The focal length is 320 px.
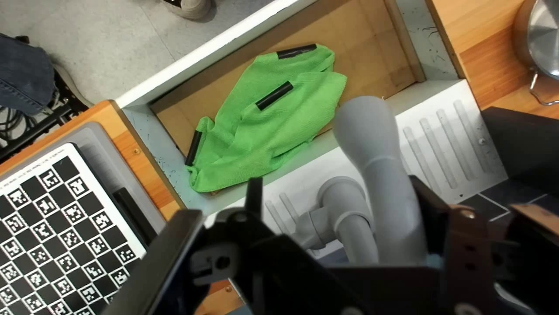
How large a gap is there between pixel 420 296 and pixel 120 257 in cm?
31.2

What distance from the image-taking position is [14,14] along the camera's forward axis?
0.85 meters

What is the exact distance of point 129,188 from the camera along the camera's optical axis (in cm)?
33.6

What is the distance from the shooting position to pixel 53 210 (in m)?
0.31

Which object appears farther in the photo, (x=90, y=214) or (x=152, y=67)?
(x=152, y=67)

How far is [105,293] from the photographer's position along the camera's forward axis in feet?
1.07

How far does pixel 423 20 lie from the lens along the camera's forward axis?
12.93 inches

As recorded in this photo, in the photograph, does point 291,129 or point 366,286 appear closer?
point 366,286

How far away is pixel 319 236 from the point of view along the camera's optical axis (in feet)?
0.95

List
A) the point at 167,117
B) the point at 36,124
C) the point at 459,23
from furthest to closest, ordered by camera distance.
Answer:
the point at 36,124 → the point at 167,117 → the point at 459,23

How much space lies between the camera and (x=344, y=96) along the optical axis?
1.355 feet

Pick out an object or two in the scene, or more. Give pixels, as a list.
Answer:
- spout (390, 192)

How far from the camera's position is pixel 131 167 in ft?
1.13

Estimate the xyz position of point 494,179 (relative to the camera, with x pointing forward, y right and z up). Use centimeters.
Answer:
(33.2, 22.3, -2.3)

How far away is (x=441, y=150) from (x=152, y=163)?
30.3cm

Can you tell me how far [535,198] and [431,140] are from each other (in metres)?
0.10

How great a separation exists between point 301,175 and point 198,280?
242 millimetres

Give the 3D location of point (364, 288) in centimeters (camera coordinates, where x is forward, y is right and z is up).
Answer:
(8.5, 2.3, -3.5)
